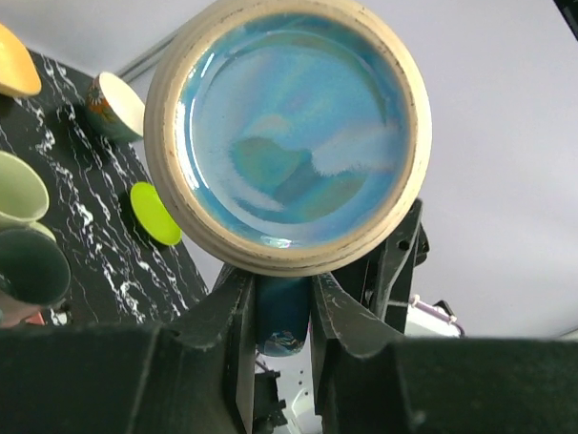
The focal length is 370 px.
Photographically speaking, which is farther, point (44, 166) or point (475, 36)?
point (475, 36)

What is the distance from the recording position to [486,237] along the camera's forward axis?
32.64 inches

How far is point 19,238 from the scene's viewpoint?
38.5 centimetres

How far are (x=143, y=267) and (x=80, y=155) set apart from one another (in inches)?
9.26

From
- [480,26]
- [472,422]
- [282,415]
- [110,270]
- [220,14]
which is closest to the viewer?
[472,422]

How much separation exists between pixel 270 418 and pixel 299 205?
21.50 inches

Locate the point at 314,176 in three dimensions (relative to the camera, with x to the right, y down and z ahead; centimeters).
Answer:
(0.7, -1.1, 10.4)

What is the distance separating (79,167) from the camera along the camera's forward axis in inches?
26.00

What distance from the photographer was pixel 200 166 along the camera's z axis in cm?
10.3

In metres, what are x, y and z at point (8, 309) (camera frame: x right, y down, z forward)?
(-0.260, 0.086, 0.342)

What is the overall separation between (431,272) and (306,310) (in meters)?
0.814

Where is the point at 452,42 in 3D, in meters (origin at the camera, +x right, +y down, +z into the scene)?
(0.353, -0.377, 0.793)

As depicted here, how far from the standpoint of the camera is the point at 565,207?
79.4 cm

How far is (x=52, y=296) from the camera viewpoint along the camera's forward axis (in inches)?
15.28

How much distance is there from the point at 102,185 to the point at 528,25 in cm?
91.8

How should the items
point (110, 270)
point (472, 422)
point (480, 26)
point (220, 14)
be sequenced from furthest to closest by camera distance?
point (480, 26)
point (110, 270)
point (220, 14)
point (472, 422)

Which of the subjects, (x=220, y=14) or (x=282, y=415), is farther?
(x=282, y=415)

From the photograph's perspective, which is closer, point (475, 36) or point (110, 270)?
point (110, 270)

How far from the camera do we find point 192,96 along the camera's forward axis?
0.330ft

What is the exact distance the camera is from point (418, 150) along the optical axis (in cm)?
10.3

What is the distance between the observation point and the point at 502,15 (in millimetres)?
769

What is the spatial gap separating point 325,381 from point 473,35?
3.007 feet

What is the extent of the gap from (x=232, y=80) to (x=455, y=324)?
0.549 meters
